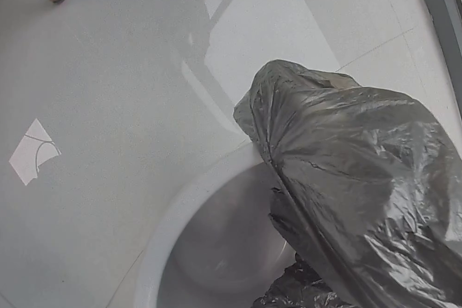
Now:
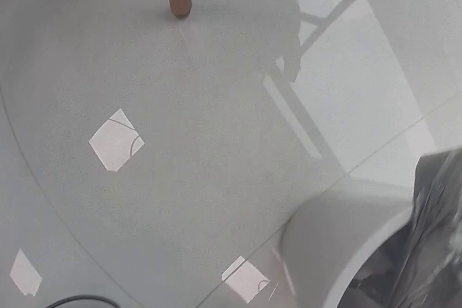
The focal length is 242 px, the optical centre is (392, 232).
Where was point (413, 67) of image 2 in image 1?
[317, 19]
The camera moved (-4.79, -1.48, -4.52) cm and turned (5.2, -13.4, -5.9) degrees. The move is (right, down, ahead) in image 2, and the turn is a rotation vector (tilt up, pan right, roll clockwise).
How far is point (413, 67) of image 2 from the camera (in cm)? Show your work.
In image 1: (317, 19)
Lens distortion: too large to triangulate
Depth ≈ 38.1 cm
